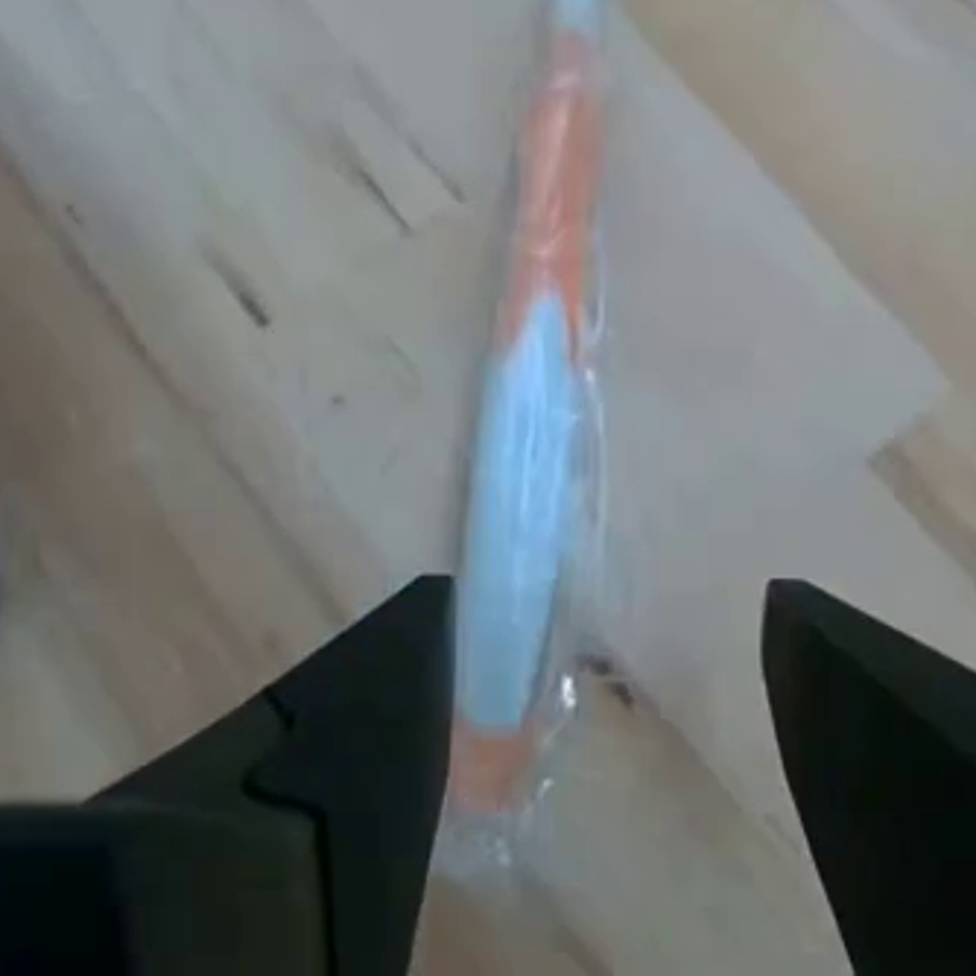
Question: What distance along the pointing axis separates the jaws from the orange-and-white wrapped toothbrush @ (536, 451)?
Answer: 33 mm

